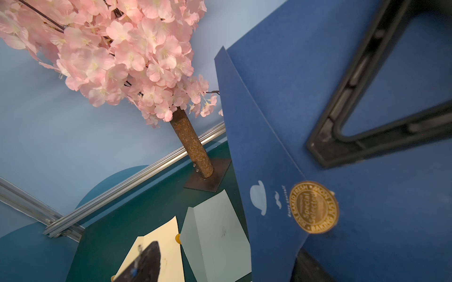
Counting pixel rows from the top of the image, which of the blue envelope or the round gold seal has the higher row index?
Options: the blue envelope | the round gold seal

the round gold seal

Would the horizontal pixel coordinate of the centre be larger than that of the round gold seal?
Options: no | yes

no

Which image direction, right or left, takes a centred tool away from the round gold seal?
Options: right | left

left

